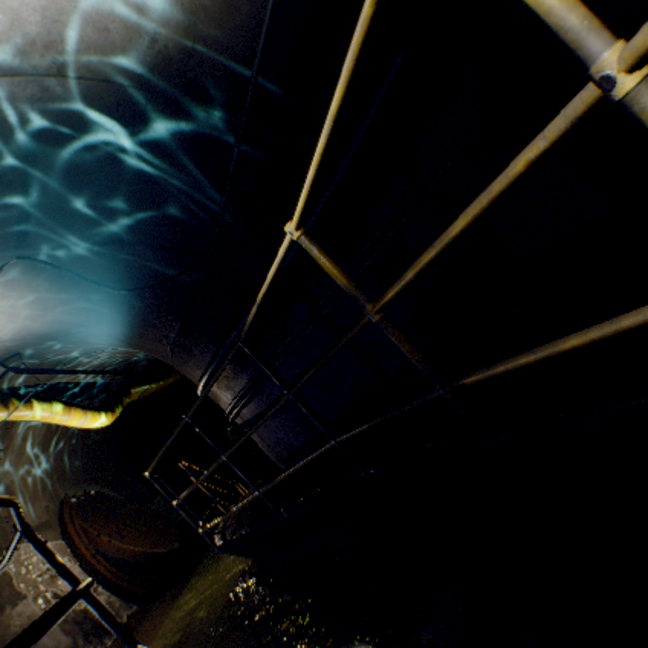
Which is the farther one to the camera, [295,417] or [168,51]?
[295,417]

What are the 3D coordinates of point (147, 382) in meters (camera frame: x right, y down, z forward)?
(-4.86, 1.68, 12.99)

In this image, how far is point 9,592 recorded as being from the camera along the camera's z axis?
6962mm

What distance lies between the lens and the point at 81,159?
4286 mm

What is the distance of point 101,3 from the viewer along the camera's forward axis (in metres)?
3.29

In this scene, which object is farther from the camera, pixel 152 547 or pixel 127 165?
pixel 152 547

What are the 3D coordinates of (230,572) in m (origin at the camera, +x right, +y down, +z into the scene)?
(-1.87, 4.92, 8.97)

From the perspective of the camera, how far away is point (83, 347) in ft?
24.7

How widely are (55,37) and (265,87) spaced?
1415 mm

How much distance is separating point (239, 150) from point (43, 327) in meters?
4.00

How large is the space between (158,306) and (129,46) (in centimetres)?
280

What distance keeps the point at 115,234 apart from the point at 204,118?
1682 millimetres

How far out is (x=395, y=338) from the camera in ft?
7.09

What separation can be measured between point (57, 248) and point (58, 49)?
2083mm

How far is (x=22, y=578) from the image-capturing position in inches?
290

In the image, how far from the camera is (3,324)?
577 centimetres

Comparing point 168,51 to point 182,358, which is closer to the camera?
point 168,51

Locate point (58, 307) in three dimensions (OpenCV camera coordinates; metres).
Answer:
(-3.23, -0.16, 5.81)

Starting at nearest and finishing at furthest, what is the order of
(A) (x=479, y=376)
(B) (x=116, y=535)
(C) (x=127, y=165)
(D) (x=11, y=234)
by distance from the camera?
(A) (x=479, y=376) < (C) (x=127, y=165) < (D) (x=11, y=234) < (B) (x=116, y=535)

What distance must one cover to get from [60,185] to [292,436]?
356cm

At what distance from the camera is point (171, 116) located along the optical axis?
4.05m

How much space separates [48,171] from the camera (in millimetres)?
4294

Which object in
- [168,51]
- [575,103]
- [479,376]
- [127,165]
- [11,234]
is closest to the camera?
[575,103]
